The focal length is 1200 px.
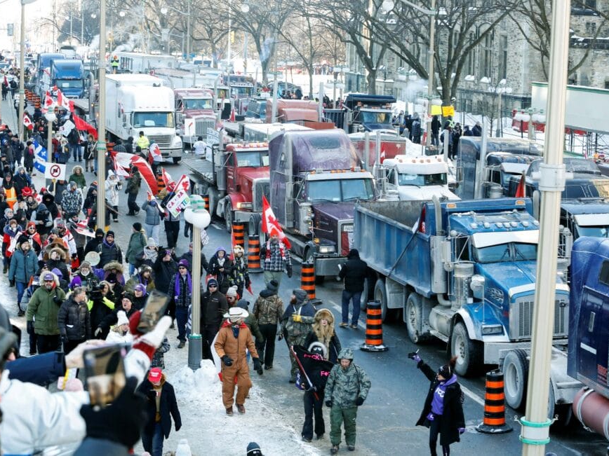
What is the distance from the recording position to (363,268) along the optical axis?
21.2m

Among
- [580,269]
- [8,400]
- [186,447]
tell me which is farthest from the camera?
[580,269]

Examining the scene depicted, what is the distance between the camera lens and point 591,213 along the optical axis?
22.6 meters

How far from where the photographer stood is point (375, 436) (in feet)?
49.8

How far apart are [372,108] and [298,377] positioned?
136 ft

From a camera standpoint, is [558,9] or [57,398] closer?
[57,398]

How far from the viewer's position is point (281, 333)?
17.7 m

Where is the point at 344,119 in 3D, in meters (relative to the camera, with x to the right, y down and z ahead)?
(1.80, -4.94, 54.41)

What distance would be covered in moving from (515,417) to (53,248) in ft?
28.7

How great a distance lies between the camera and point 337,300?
2367 centimetres

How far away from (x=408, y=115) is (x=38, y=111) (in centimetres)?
1884

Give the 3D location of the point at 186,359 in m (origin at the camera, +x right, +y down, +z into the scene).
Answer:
(-1.84, 2.05, 18.61)

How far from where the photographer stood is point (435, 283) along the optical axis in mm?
18703

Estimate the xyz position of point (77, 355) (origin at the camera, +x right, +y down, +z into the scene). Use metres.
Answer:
(-0.91, 0.51, 4.82)

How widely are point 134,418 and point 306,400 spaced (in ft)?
37.5

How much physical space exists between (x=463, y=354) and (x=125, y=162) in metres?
14.4

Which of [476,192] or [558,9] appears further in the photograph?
[476,192]

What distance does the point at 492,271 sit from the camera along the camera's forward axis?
1778cm

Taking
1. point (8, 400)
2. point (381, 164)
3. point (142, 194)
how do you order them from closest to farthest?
point (8, 400)
point (381, 164)
point (142, 194)

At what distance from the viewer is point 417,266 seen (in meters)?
19.5

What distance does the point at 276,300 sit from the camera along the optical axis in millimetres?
18094

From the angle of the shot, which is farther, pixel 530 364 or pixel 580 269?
pixel 580 269

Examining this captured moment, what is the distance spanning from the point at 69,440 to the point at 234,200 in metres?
26.5
